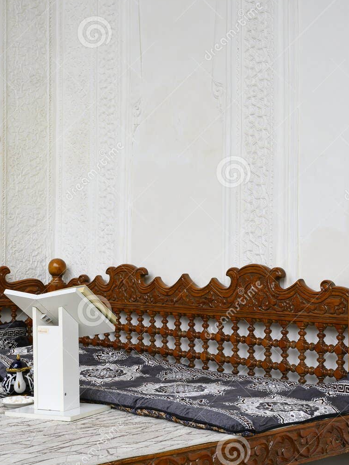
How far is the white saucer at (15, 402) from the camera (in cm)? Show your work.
Endpoints: (2, 402), (33, 400)
True size ≈ 11.7 cm
Apparent size = √((33 - 2)² + (402 - 400)²) = 31 px
Focal length ≈ 730 px
Depth = focal length · true size / apparent size = 730 · 11.7 / 31 = 275.5 cm
